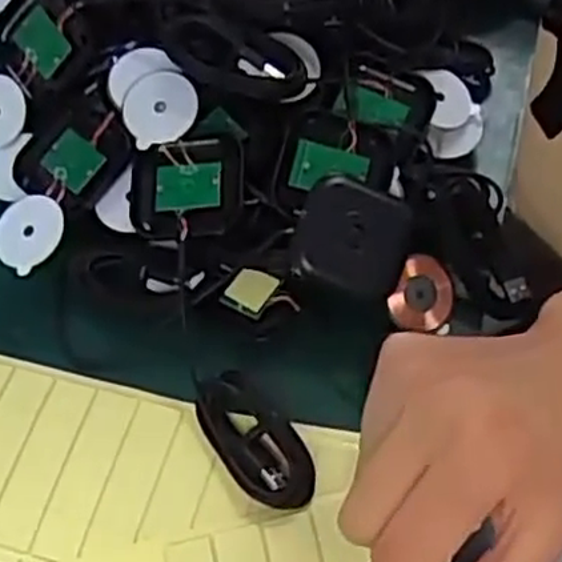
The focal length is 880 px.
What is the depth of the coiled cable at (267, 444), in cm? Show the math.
Edges: (211, 377), (299, 509)
True size ≈ 7.9 cm
Size in pixels = sqrt((299 - 211)^2 + (509 - 377)^2) = 159 px
Depth = focal length * true size / size in pixels = 880 * 7.9 / 159 = 43.7 cm
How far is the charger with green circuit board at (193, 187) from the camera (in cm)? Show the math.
Edges: (132, 185), (243, 185)
True size ≈ 5.9 cm
Size in pixels = 243 - 132 = 111 px
Depth = focal length * true size / size in pixels = 880 * 5.9 / 111 = 46.8 cm
